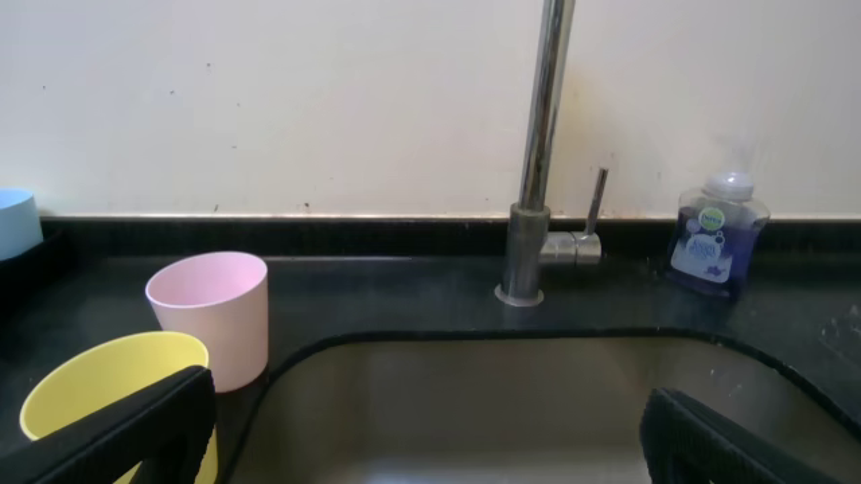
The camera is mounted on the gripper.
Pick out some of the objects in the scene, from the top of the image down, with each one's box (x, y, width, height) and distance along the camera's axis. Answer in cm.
metal faucet: [495, 0, 113, 307], 40.4 cm
purple soap bottle: [666, 172, 104, 125], 42.9 cm
pink cup: [145, 251, 123, 142], 33.5 cm
yellow cup: [20, 331, 198, 153], 24.1 cm
metal sink: [230, 337, 631, 147], 39.7 cm

